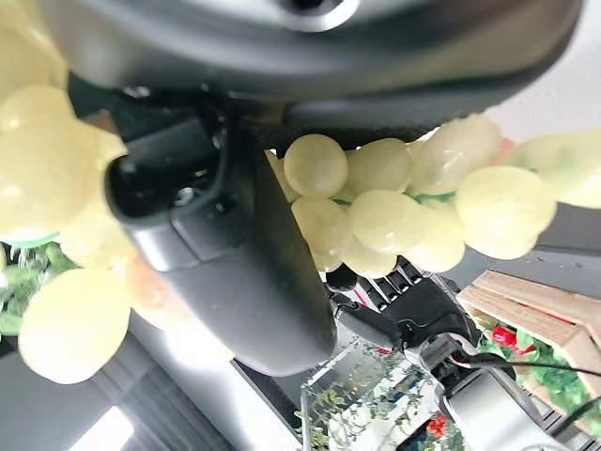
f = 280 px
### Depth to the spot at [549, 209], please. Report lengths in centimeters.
Estimated at 9.0 cm.

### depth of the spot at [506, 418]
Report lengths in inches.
Around 9.6 in.

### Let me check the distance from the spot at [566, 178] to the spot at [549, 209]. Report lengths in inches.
About 0.4 in, straight-line.

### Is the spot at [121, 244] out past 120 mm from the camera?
nope

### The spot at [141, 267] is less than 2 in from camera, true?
nope

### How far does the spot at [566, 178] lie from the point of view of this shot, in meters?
Around 0.087 m.

